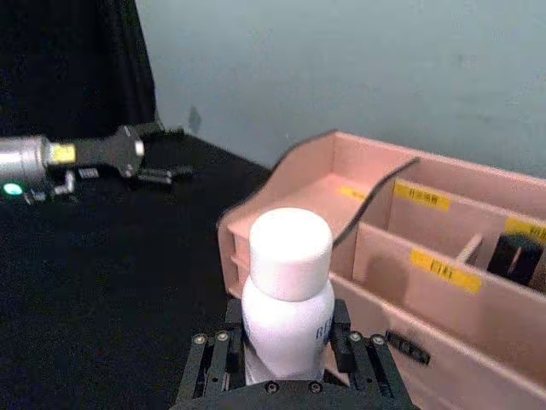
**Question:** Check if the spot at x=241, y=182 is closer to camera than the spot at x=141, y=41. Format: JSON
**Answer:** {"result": true}

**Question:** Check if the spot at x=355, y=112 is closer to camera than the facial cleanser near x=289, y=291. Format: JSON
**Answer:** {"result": false}

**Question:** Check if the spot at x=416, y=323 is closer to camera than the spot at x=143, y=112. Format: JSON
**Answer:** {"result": true}

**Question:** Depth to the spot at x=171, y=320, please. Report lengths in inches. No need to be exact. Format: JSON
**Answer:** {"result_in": 13}

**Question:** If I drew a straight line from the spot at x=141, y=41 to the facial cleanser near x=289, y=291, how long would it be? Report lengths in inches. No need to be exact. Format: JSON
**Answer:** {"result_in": 38}

